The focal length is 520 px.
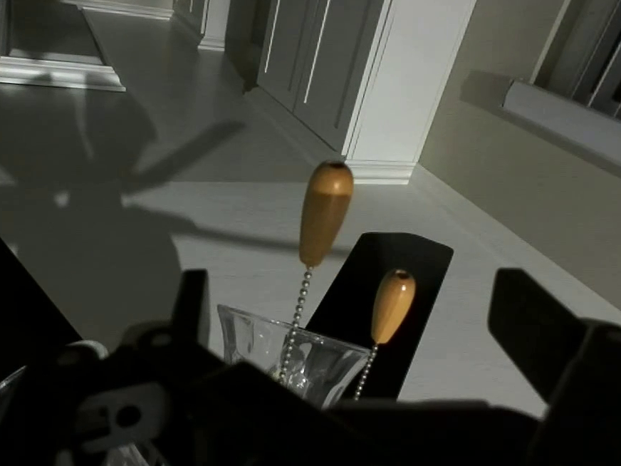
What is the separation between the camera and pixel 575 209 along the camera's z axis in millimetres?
1539

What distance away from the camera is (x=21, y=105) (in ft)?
5.656

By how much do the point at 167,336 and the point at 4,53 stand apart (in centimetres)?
225.3

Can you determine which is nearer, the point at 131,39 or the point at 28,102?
the point at 28,102

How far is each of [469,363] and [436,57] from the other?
1045 millimetres

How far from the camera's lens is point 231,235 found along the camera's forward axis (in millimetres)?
1276

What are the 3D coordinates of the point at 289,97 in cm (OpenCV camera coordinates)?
(-8.7, -53.4, 207.5)

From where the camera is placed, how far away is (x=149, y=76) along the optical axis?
231.4 cm

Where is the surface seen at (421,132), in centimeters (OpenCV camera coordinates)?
(37.8, -34.7, 185.4)

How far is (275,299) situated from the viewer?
43.14 inches

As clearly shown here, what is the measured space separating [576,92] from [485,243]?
47.9 cm

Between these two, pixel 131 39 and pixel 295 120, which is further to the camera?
pixel 131 39

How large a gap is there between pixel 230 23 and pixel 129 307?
2571 millimetres

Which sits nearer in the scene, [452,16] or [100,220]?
[100,220]

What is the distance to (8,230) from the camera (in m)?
1.090

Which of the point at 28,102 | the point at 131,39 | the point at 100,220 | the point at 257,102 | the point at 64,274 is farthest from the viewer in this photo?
the point at 131,39

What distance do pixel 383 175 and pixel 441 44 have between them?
17.92 inches

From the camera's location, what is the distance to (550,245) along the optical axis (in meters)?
1.605

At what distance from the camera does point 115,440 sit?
0.111 meters

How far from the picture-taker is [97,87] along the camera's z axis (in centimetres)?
203.7

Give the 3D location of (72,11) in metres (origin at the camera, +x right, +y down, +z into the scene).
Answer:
(-1.410, -1.316, 2.984)

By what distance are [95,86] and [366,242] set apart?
1644 mm

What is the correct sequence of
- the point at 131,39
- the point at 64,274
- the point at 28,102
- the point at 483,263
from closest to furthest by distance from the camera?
the point at 64,274
the point at 483,263
the point at 28,102
the point at 131,39
